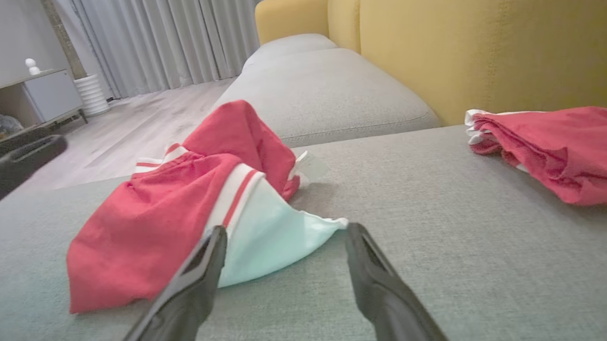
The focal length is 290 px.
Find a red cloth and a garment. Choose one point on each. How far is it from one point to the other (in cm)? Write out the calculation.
Red cloth: pixel (139, 235), depth ≈ 19.4 cm
Garment: pixel (222, 178), depth ≈ 18.1 cm
Offset in the image plane ≈ 6.8 cm
Depth offset = 19.4 − 18.1 = 1.3 cm
Total distance = √(offset in the image plane² + depth offset²) = √(6.8² + 1.3²) = 6.9 cm
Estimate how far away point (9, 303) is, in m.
0.233
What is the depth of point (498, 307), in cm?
16.4
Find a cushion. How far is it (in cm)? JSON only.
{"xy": [325, 99], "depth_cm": 64.6}
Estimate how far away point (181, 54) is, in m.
3.336
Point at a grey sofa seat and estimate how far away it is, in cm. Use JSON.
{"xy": [532, 272], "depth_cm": 17.9}
